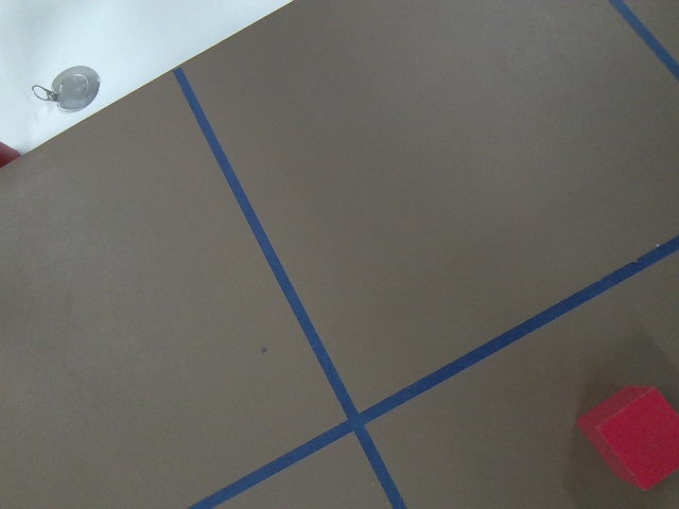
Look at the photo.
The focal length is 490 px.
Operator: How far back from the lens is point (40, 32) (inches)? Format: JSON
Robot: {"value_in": 26.5}
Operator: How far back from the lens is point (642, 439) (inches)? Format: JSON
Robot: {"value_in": 13.2}
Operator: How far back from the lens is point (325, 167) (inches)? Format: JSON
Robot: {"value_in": 18.5}
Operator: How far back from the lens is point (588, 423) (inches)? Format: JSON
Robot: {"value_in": 14.4}
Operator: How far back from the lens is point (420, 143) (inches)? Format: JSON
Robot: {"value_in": 18.2}
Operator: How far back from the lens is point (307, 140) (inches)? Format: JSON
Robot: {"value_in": 18.9}
